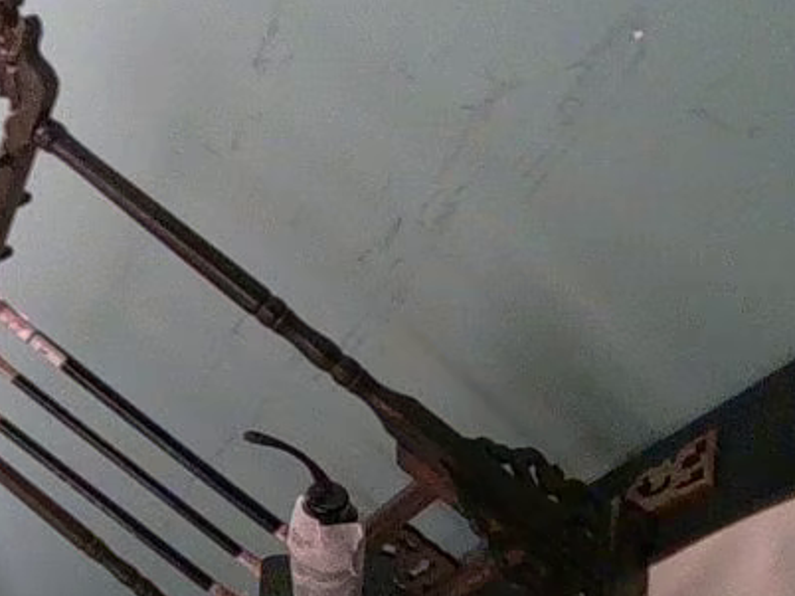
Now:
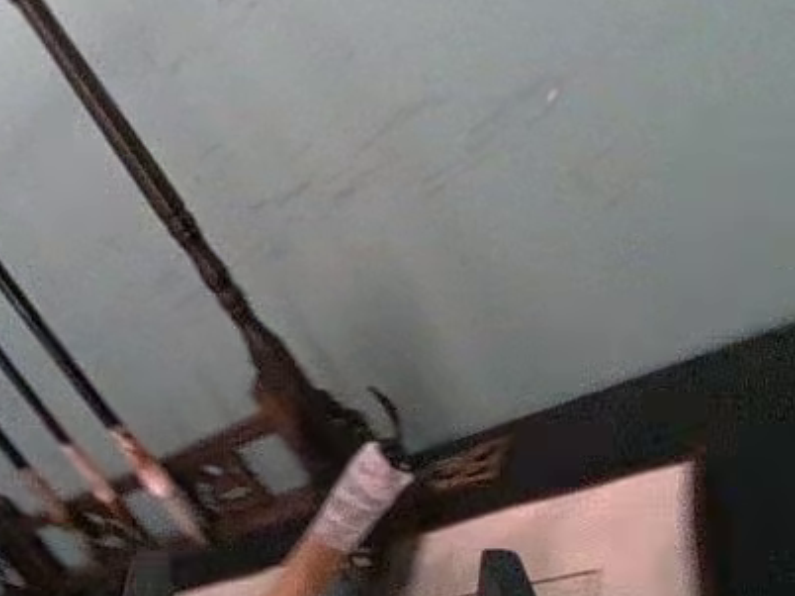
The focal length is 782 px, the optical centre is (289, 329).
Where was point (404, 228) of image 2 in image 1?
[520, 232]
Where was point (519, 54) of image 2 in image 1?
[583, 5]
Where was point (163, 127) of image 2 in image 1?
[244, 208]
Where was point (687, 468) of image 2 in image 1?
out of view
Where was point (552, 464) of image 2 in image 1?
[778, 453]
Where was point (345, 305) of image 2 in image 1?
[484, 331]
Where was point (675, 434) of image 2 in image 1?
out of view
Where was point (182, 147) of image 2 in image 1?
[268, 221]
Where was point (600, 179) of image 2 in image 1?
[729, 108]
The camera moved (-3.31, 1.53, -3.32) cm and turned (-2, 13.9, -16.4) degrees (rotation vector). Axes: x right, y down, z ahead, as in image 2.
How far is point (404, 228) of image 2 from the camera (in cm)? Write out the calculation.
In image 1: (520, 232)
Lens distortion: small
With the camera's turn undone = (520, 232) rotated by (2, -13.9, 16.4) degrees = (348, 249)
Parallax in x = 348 − 404 = -56 px
Pixels from centre = 348 − 289 = 59 px
Depth = (focal length × move right − pixels from centre × move ahead) ÷ parallax = (782 × (-3.31) − 59 × (-3.32)) ÷ (-56) = (-2588.42 − (-195.88)) ÷ (-56) = -2392.54 ÷ (-56) = 42.7 cm
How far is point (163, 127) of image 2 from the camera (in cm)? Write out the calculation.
In image 1: (244, 208)
Lens distortion: small
With the camera's turn undone = (244, 208) rotated by (2, -13.9, 16.4) degrees = (91, 139)
Parallax in x = 91 − 163 = -72 px
Pixels from centre = 91 − 289 = -198 px
Depth = (focal length × move right − pixels from centre × move ahead) ÷ parallax = (782 × (-3.31) − (-198) × (-3.32)) ÷ (-72) = (-2588.42 − 657.36) ÷ (-72) = -3245.78 ÷ (-72) = 45.1 cm
